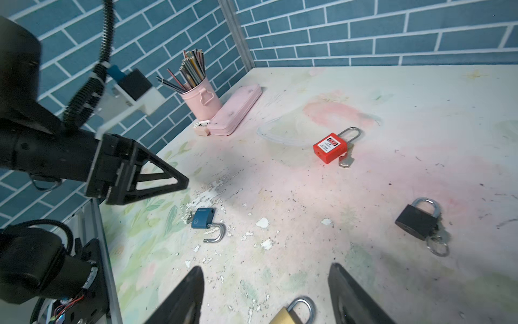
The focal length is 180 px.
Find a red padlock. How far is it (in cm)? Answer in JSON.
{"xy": [330, 147], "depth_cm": 32.3}
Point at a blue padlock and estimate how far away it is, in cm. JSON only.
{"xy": [204, 215], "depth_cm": 34.2}
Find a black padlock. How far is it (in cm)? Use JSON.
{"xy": [418, 223], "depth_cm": 21.6}
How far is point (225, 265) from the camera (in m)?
0.285
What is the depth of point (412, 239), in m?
0.218
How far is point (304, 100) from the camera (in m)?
0.479
